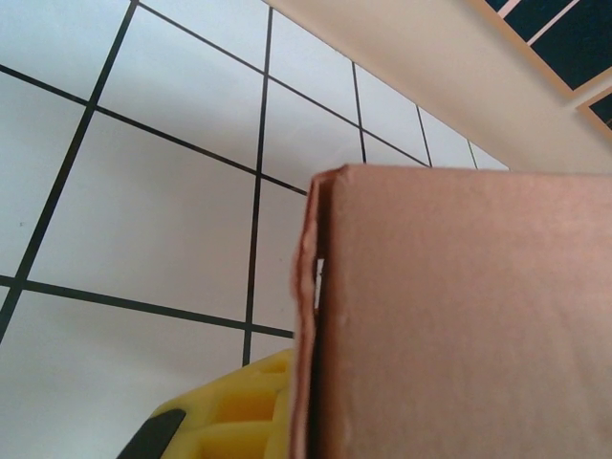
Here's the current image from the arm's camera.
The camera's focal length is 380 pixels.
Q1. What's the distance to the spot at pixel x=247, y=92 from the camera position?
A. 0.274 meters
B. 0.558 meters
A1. A. 0.274 meters

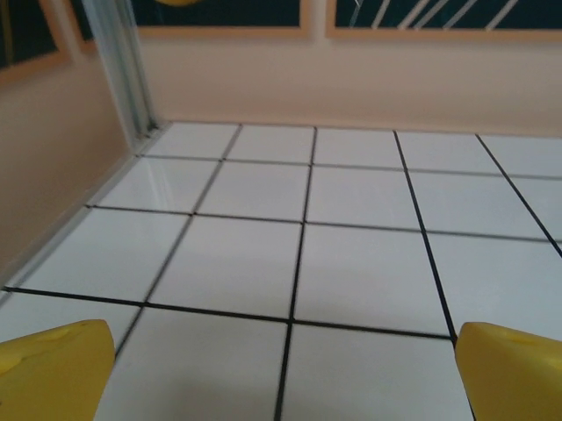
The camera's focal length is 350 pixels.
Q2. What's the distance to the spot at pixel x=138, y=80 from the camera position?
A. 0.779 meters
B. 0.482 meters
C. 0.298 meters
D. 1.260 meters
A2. B. 0.482 meters

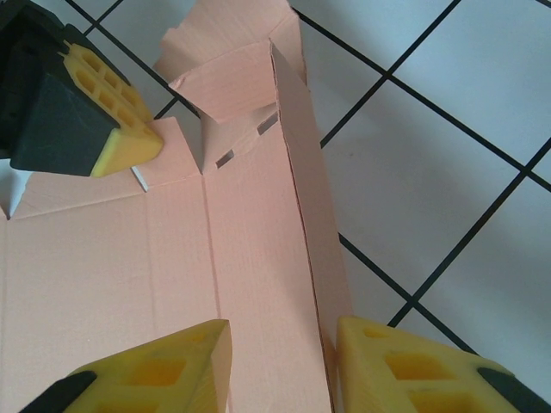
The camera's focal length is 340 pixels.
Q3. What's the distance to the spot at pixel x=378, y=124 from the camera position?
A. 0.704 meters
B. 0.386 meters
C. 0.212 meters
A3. C. 0.212 meters

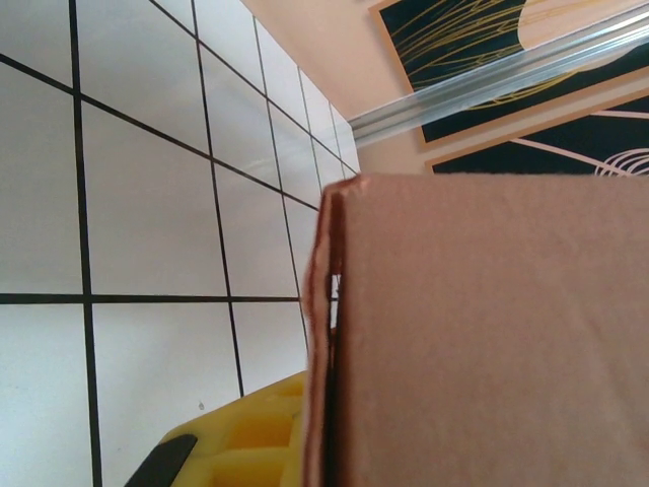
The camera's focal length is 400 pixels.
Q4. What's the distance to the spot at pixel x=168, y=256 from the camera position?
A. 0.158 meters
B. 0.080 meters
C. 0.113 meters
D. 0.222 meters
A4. D. 0.222 meters

